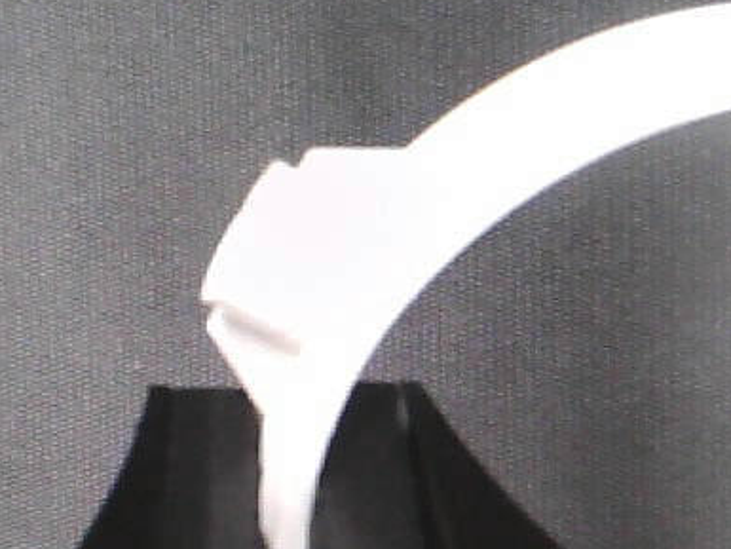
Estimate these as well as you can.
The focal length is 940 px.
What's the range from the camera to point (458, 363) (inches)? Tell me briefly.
I'd say 9.9in.
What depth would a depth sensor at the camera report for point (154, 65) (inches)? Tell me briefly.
Estimated at 9.9in.
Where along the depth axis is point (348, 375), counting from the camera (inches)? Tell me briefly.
Roughly 3.8in from the viewpoint.
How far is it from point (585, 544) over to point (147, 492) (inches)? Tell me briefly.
7.2in or so.
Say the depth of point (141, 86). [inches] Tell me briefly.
9.9in, roughly.
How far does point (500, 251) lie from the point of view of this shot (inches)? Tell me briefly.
Point (500, 251) sits about 9.7in away.
